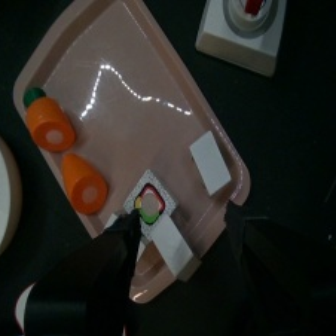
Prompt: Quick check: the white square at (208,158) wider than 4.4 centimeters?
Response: nope

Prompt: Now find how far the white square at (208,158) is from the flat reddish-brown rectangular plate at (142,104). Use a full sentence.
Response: Measured in 3D, the distance from the flat reddish-brown rectangular plate at (142,104) to the white square at (208,158) is 8.7 centimeters.

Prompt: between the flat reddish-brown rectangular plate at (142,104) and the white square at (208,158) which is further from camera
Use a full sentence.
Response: Measured from the camera, the farther of the flat reddish-brown rectangular plate at (142,104) and the white square at (208,158) is the flat reddish-brown rectangular plate.

